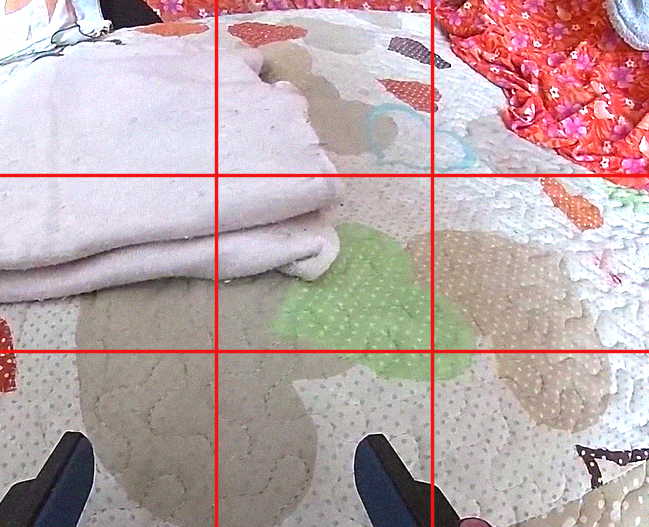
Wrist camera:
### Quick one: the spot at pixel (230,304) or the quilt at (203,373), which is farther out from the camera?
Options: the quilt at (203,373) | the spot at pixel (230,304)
the spot at pixel (230,304)

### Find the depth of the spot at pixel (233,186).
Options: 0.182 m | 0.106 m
0.182 m

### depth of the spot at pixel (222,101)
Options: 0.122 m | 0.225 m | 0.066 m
0.225 m

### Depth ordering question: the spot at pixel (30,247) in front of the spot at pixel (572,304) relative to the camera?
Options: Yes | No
Yes

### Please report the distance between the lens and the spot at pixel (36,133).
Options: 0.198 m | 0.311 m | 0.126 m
0.198 m

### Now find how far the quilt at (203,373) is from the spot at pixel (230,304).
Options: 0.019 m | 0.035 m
0.035 m

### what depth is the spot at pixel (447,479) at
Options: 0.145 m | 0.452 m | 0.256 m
0.145 m

